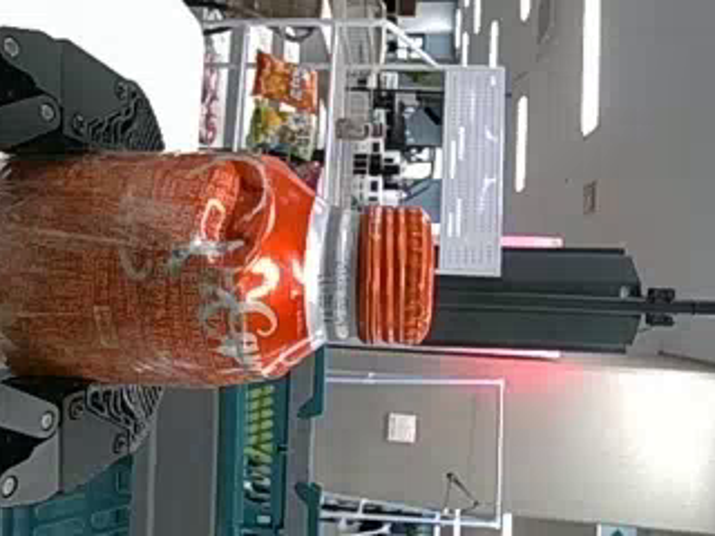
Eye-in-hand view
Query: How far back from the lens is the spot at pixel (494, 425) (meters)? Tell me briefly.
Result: The z-distance from the camera to the spot at pixel (494, 425) is 2.217 meters.
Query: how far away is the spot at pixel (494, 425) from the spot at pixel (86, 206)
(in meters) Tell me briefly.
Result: distance from the spot at pixel (86, 206) to the spot at pixel (494, 425) is roughly 2.326 meters
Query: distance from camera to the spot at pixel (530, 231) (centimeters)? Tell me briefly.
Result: The spot at pixel (530, 231) sits 532.5 centimeters from the camera.
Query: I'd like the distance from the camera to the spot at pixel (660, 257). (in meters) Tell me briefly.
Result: Relative to the camera, the spot at pixel (660, 257) sits at a depth of 2.915 meters.
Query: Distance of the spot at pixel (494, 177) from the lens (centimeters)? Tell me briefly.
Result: The spot at pixel (494, 177) sits 155.4 centimeters from the camera.
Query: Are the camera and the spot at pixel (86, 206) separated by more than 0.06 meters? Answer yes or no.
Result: Yes.
